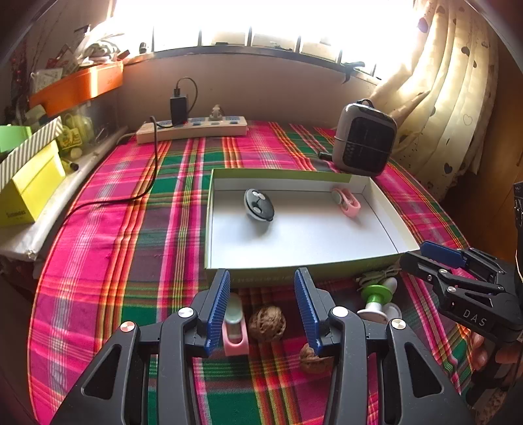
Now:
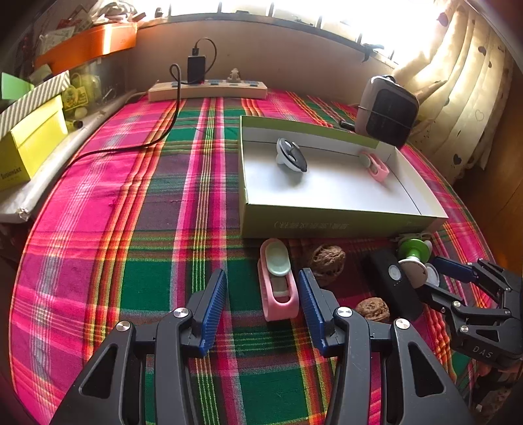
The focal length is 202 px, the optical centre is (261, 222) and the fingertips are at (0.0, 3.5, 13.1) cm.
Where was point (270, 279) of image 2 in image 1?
[226, 325]
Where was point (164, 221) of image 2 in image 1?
[150, 273]
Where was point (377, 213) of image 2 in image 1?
[335, 263]
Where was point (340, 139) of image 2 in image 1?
[312, 178]
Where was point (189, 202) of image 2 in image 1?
[169, 256]
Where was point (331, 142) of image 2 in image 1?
[302, 183]
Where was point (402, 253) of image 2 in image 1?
[363, 298]
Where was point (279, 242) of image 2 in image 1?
[235, 296]
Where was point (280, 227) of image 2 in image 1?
[238, 281]
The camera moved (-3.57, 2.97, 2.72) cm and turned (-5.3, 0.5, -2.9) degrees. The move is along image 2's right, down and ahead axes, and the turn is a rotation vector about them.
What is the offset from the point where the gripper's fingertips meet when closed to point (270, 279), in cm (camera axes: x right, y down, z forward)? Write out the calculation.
In image 1: (226, 325)
Lens distortion: too large to triangulate
Estimated depth ≈ 11.1 cm
Right of the camera = (x − centre x) × depth ÷ focal length = (270 − 261) × 11.1 ÷ 202 = 0.5 cm
Down from the camera = (y − centre y) × depth ÷ focal length = (279 − 222) × 11.1 ÷ 202 = 3.1 cm
Offset = (right, down, depth) − fingertips = (0.5, 3.1, 11.1) − (0.0, 3.5, 13.1) = (0.5, -0.4, -2.0) cm
Between the fingers? yes
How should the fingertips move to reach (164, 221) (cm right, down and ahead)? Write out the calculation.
In image 1: (150, 273)
Lens distortion: too large to triangulate
Estimated depth ≈ 14.6 cm
Right of the camera ≈ -7.7 cm
Down from the camera ≈ -0.1 cm
Offset = (right, down, depth) − fingertips = (-7.7, -0.1, 14.6) − (0.0, 3.5, 13.1) = (-7.7, -3.6, 1.5) cm
Between the fingers? no
